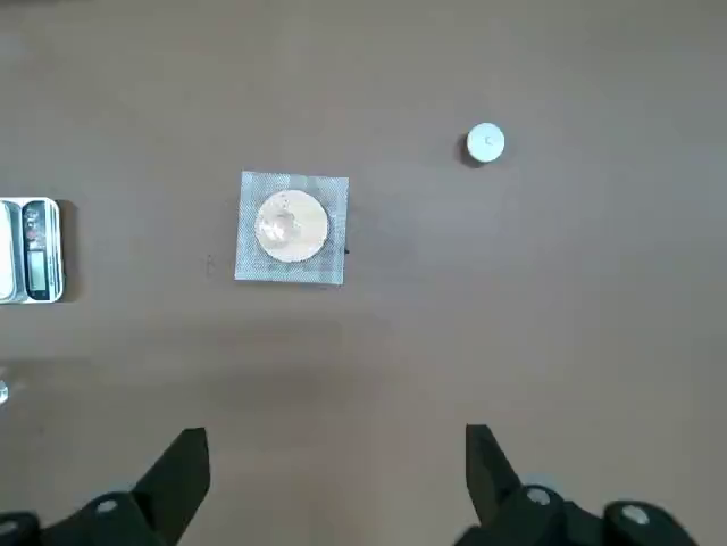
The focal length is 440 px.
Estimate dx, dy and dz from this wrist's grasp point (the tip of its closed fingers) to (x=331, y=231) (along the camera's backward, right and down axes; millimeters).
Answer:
(-366, -32, -106)

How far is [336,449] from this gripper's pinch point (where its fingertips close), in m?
0.54

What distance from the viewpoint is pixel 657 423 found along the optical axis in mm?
656

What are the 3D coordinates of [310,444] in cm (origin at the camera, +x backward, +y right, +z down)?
(-65.5, -8.1, 25.2)

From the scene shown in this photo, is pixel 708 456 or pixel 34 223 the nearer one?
pixel 34 223

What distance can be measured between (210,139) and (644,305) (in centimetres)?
68.3

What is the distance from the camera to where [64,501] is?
2.148ft

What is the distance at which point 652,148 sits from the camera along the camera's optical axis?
638 millimetres

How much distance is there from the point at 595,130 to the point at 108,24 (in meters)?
0.72

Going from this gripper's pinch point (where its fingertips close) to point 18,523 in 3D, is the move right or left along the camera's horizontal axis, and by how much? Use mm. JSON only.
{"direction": "left", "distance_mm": 64}

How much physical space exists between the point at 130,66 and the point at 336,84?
0.981 ft

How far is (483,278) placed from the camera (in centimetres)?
64.6

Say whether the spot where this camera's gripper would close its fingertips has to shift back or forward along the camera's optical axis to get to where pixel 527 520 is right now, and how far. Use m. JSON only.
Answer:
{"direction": "back", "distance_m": 0.067}

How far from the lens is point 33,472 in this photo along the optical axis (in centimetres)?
65.2

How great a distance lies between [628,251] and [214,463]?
692 millimetres

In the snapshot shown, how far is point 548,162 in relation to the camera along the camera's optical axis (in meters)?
0.64

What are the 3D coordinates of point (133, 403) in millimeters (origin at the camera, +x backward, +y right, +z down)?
(-649, -344, 191)

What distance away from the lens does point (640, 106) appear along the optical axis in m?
0.64

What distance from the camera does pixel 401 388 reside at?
25.68 inches

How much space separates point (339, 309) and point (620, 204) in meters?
0.44

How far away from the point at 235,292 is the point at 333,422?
0.788ft

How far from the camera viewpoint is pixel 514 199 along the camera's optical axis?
2.103 feet

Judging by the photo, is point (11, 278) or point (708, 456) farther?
point (708, 456)

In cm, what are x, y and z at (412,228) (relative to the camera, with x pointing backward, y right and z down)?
(-64.2, 7.0, -6.8)
